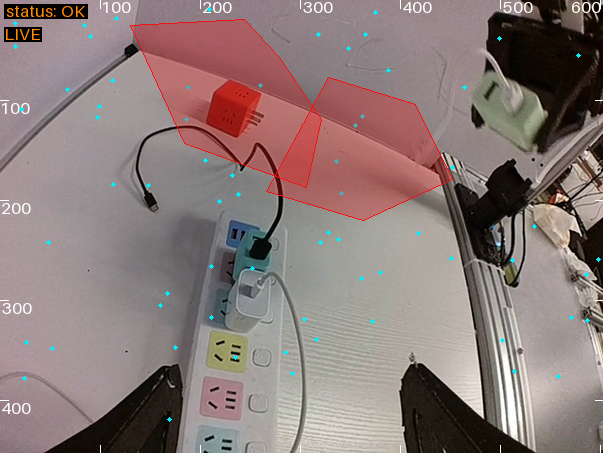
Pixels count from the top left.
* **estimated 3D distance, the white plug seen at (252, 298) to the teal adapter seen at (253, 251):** 4cm
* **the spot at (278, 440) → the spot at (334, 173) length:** 40cm
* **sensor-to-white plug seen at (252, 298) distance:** 25cm
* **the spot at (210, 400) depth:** 22cm
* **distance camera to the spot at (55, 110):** 38cm
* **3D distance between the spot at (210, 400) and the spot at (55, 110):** 46cm
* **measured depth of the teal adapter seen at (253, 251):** 26cm
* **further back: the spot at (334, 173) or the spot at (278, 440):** the spot at (334, 173)
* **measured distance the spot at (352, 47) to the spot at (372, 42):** 4cm
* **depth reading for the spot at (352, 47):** 54cm
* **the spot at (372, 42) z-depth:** 53cm
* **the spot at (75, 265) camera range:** 27cm
